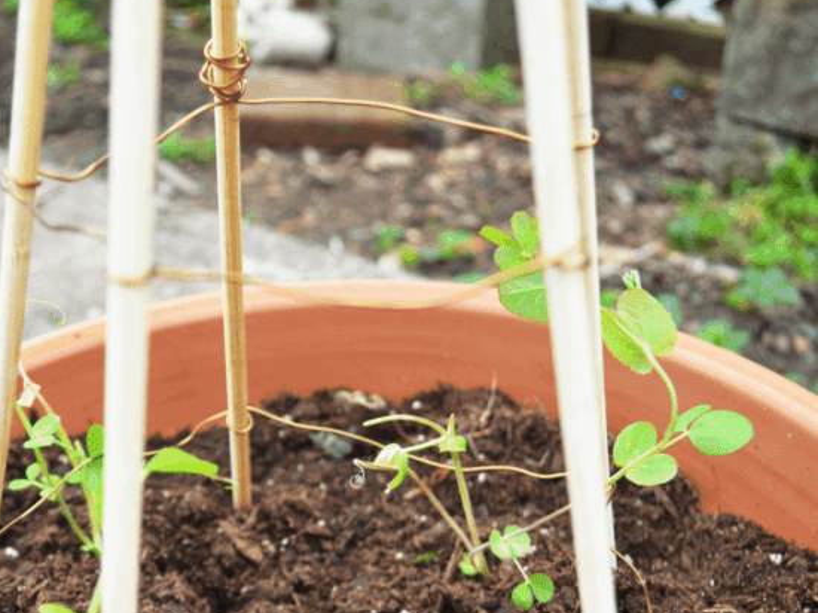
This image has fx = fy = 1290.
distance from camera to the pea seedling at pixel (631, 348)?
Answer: 13.9 inches
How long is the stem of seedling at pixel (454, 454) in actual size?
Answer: 2.1 inches
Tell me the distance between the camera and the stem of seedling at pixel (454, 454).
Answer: 15.4 inches
